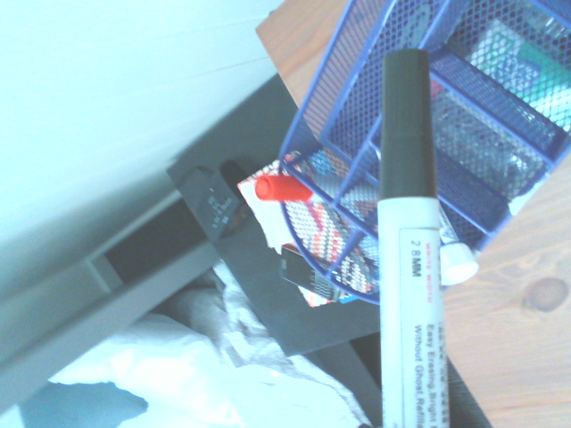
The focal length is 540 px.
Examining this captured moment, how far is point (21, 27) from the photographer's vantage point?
0.954ft

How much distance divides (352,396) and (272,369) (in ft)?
0.541

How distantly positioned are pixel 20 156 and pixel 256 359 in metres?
0.725

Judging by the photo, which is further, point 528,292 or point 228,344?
point 228,344

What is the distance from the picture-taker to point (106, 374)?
1.200 metres

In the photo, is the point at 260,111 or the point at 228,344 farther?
the point at 228,344

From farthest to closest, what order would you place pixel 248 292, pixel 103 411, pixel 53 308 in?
pixel 53 308, pixel 103 411, pixel 248 292

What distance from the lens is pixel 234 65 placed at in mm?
582

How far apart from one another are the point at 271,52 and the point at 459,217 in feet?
0.648

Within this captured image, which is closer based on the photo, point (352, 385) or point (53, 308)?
point (352, 385)

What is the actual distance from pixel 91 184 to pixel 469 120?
0.641 metres

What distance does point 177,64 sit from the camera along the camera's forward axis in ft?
1.582

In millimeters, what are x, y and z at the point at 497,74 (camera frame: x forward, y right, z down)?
(282, 110, -73)

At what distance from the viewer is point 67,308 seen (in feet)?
6.726

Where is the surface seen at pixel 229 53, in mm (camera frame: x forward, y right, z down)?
(534, -55, -159)

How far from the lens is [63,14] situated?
30.1 cm

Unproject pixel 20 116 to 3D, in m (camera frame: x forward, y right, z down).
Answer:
(0.405, -0.196, -0.074)

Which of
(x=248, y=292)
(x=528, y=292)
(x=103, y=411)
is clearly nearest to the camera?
(x=528, y=292)

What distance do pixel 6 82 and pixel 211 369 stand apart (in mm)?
925

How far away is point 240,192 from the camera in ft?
2.742

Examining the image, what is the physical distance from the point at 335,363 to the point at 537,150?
89.6cm

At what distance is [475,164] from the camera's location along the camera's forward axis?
281mm

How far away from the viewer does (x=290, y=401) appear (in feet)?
3.674
